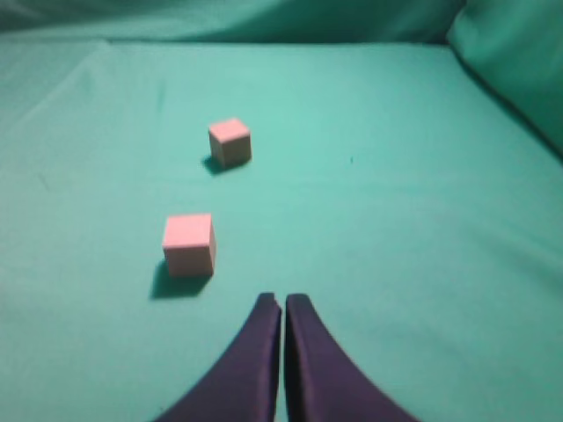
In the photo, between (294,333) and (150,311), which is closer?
(294,333)

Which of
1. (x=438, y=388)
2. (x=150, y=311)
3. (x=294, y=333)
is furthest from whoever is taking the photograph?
(x=150, y=311)

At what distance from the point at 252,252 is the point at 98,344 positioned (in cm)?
11.2

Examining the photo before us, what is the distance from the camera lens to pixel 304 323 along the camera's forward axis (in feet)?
0.31

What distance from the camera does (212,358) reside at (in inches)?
9.65

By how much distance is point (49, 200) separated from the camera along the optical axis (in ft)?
1.19

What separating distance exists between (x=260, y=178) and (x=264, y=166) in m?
0.02

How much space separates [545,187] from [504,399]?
21.0cm

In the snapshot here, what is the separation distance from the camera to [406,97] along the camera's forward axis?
50.7cm

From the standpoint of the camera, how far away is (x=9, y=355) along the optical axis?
0.811 feet

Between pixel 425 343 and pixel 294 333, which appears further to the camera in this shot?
pixel 425 343

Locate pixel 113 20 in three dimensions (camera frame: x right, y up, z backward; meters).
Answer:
(-0.273, 0.280, -0.698)

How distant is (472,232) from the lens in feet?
1.06

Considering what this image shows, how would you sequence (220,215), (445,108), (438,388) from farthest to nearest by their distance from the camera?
(445,108)
(220,215)
(438,388)

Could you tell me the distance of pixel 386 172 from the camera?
38.7 cm

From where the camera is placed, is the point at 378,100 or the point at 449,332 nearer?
the point at 449,332

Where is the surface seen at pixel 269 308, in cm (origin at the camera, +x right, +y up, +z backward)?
(-0.3, -2.7, -10.3)

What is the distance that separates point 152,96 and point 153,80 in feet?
0.15

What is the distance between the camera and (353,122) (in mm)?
461

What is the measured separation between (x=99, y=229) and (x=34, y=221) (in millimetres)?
55

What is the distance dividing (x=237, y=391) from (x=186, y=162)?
0.35 metres

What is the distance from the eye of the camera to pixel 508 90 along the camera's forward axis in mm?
487

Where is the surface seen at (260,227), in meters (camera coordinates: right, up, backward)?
(-0.017, -0.025, -0.331)
